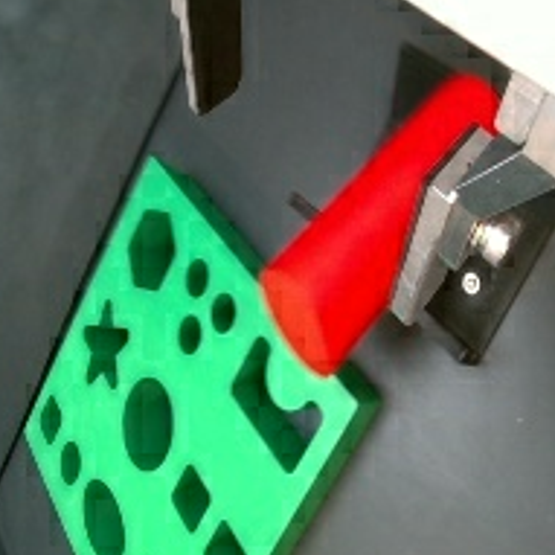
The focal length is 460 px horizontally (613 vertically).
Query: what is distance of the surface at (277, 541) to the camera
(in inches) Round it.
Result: 11 in
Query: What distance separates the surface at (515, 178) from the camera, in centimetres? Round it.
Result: 10 cm
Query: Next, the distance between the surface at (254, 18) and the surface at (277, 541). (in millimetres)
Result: 320 mm
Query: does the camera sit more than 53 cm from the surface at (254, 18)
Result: no
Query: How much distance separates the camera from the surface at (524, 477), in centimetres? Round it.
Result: 27 cm
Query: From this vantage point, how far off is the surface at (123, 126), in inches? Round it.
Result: 17 in
